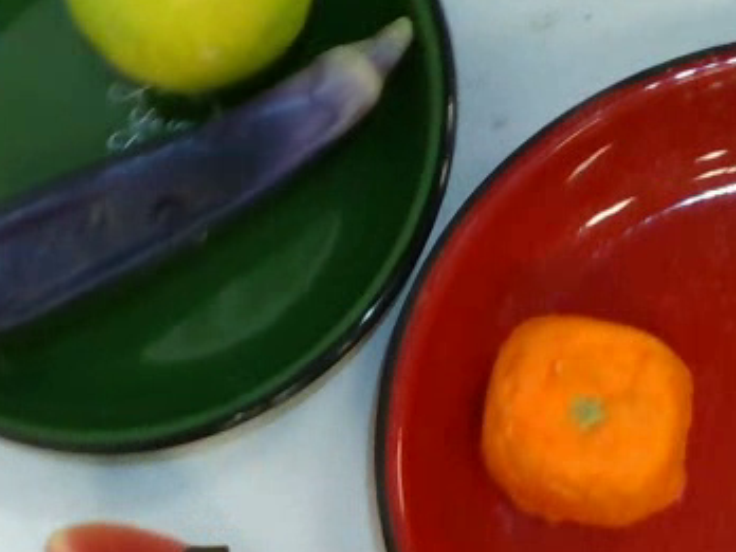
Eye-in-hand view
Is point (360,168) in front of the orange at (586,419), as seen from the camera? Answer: No
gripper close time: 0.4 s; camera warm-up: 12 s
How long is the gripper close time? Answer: The gripper close time is 0.4 s.
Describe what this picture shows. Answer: A green dish holds a long purple eggplant and a round yellow-green fruit, next to a red dish with an orange fruit in it, and part of a reddish object shows at the bottom edge.
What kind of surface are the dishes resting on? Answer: They are resting on a pale, whitish surface.
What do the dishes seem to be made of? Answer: They seem to be made of glossy plastic or lacquerware.
